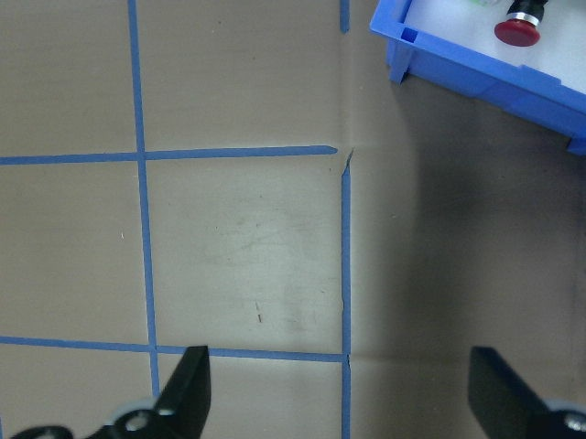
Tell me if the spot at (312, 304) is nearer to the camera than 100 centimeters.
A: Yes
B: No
A: Yes
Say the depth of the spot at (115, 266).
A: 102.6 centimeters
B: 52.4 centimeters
B: 52.4 centimeters
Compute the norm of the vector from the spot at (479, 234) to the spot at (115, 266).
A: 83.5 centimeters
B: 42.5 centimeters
B: 42.5 centimeters
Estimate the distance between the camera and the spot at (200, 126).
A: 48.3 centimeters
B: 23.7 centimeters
A: 48.3 centimeters
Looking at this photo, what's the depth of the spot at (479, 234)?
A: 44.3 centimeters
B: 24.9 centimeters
A: 44.3 centimeters
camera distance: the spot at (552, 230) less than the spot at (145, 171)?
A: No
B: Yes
B: Yes
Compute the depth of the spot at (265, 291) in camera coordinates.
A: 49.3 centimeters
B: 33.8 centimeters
A: 49.3 centimeters
